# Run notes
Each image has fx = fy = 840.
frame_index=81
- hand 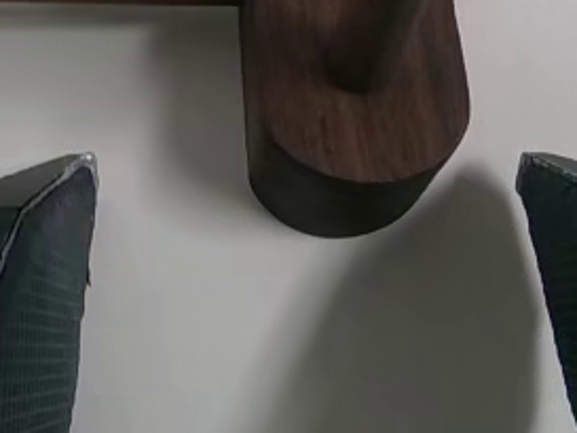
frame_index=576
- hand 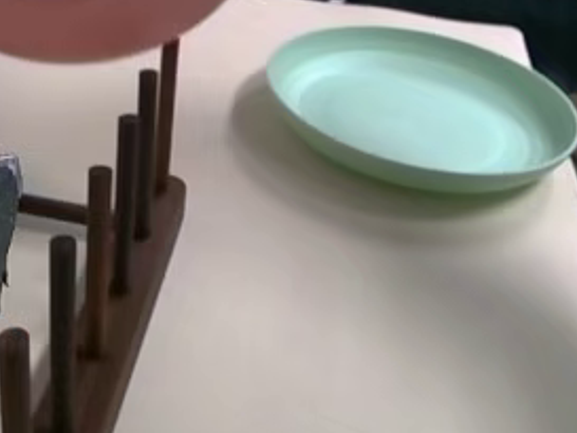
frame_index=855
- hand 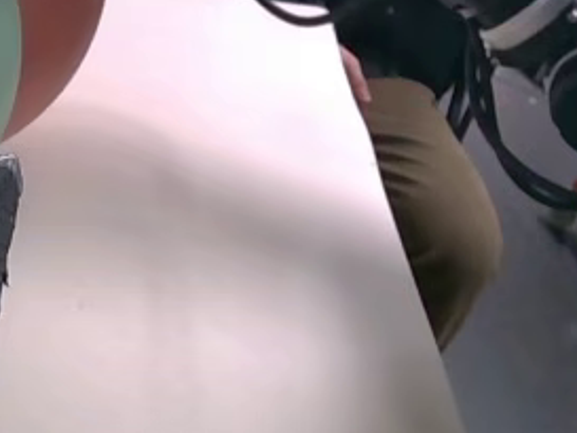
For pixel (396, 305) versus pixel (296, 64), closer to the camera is pixel (396, 305).
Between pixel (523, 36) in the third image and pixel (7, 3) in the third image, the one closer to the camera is pixel (7, 3) in the third image.
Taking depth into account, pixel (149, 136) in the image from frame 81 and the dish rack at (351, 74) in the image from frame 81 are 3.2 centimeters apart.
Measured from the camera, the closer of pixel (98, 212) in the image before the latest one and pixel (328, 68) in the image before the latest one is pixel (98, 212) in the image before the latest one.
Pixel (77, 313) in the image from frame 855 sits 34.3 centimeters from the camera.
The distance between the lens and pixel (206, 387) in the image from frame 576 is 32.5 centimeters.
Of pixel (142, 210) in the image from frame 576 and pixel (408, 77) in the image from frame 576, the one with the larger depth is pixel (408, 77) in the image from frame 576.
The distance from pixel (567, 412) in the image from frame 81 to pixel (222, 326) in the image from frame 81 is 4.4 centimeters.
